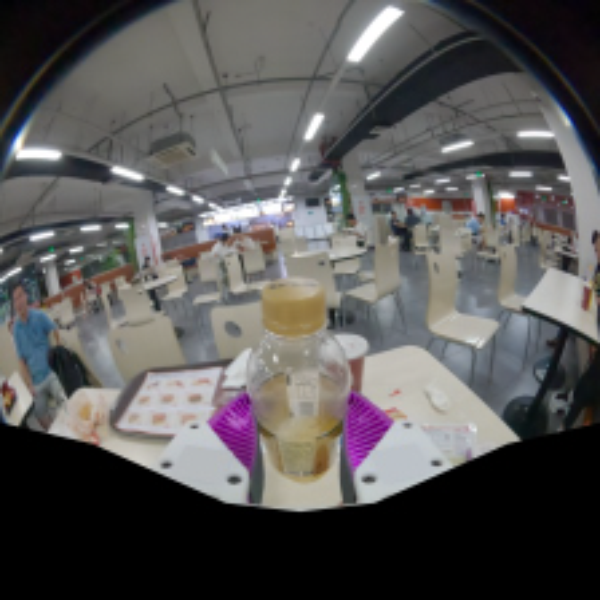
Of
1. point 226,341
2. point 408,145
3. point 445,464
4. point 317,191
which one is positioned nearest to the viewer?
point 445,464

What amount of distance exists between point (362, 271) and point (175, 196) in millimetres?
6928

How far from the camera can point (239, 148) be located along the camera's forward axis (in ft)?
15.87

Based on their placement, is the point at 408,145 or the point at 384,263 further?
the point at 408,145

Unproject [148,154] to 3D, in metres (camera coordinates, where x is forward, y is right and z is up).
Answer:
(2.850, -2.737, 2.592)

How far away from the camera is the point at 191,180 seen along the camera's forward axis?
597.2cm

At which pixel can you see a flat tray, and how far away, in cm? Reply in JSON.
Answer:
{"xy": [170, 400], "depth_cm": 48.3}

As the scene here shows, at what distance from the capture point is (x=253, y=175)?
641.0 centimetres

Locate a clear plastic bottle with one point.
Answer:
(295, 376)

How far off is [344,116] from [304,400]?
5.67m

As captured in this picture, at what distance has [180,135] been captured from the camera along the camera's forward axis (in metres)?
2.84

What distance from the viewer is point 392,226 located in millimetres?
6542

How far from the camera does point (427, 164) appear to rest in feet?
19.66

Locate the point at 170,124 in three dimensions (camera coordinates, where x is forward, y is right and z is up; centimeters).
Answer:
(294.6, -254.0, 336.7)

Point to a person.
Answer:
[33, 344]

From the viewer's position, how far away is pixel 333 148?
194.85 inches

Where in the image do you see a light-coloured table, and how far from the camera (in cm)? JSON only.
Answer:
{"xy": [456, 397], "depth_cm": 37.2}

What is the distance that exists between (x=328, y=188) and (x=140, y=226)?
20.415 feet

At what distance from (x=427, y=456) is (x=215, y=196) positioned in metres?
8.26

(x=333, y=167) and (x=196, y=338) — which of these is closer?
(x=196, y=338)

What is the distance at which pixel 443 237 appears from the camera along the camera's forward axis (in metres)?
2.95
